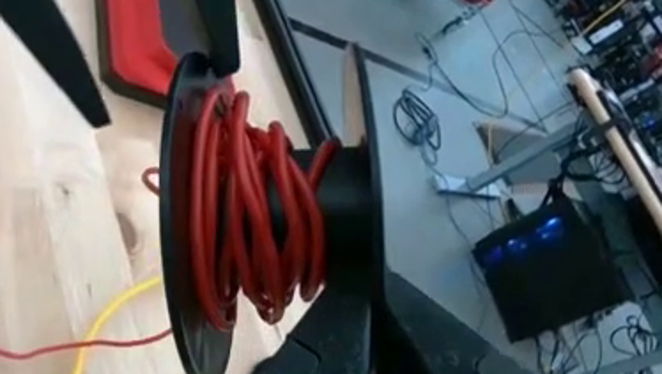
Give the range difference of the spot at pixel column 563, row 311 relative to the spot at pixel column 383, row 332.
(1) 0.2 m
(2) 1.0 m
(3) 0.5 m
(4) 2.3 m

4

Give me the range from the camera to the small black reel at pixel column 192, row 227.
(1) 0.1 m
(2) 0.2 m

1

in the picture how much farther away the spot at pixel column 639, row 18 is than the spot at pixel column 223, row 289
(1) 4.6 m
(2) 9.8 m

1

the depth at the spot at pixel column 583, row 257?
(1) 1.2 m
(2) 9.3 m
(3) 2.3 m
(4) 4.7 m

3

